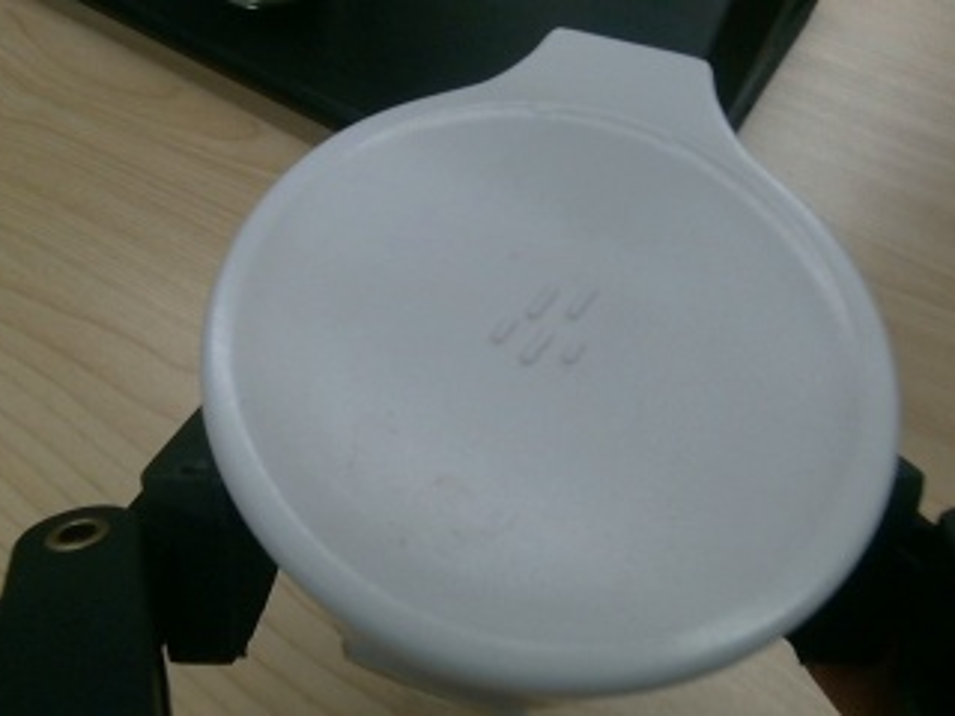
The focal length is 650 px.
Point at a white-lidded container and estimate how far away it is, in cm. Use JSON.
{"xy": [553, 389], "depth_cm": 6.5}
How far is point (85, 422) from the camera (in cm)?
19.4
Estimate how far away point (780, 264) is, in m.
0.072
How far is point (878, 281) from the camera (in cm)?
22.4
